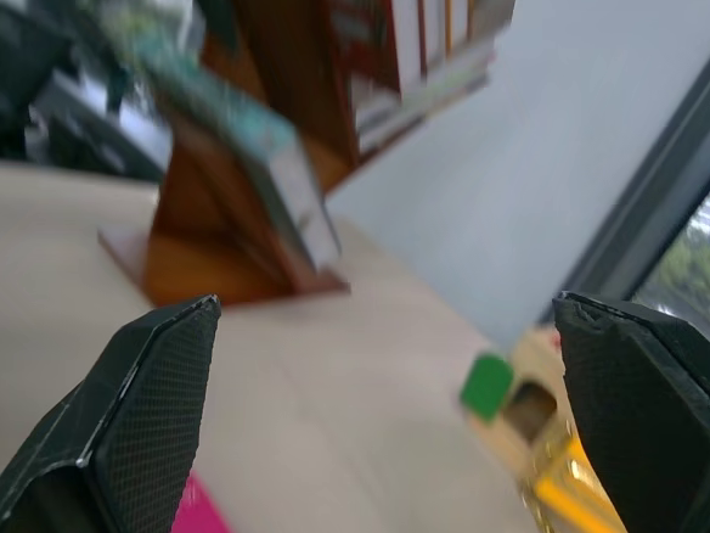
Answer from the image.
distance camera to the spot at (606,276): 0.801 metres
distance camera to the spot at (490,363): 0.468 metres
distance camera to the spot at (139,364): 0.068 metres
distance camera to the spot at (637,160): 0.807 metres
distance camera to the spot at (155,426): 0.069 metres
distance camera to the spot at (489,408): 0.471 metres
viewer distance to the spot at (383,4): 0.347 metres
the spot at (139,364)–the spot at (383,4) distance: 0.351 metres
